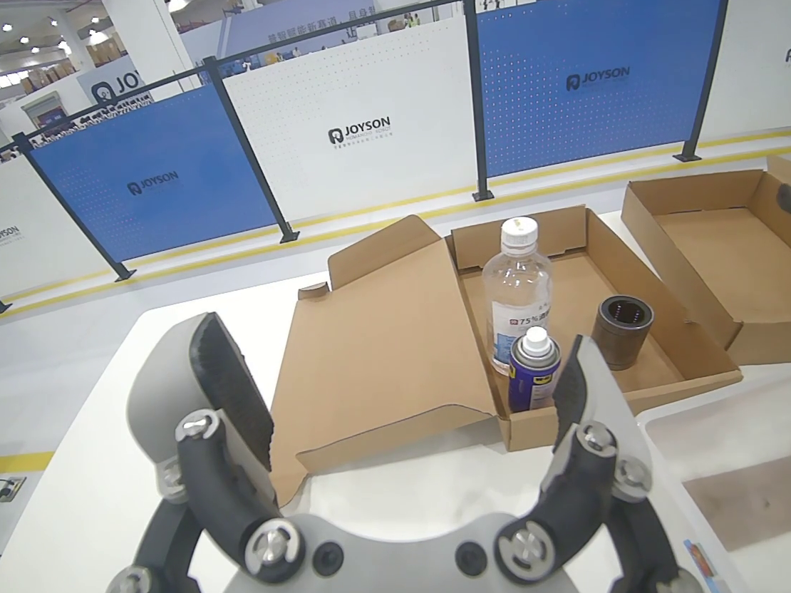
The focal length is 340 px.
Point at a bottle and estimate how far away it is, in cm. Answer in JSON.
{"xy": [518, 275], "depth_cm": 30.6}
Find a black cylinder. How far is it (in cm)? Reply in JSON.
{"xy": [623, 317], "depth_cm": 35.9}
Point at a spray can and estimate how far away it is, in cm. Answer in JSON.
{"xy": [534, 353], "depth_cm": 29.3}
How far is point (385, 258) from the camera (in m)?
0.54
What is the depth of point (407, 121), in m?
2.12
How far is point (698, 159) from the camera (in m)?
2.17
